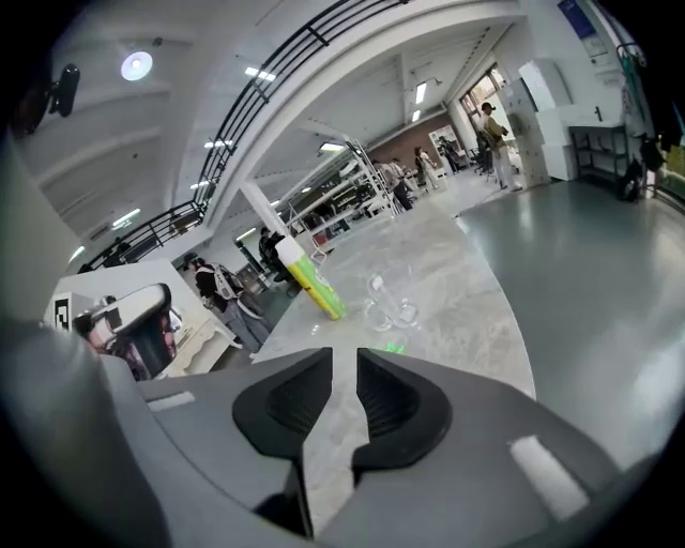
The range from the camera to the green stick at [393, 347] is 26.4 centimetres.
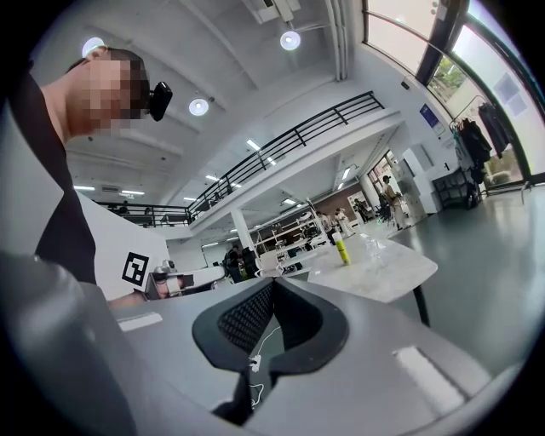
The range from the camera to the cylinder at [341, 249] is 81.5 centimetres.
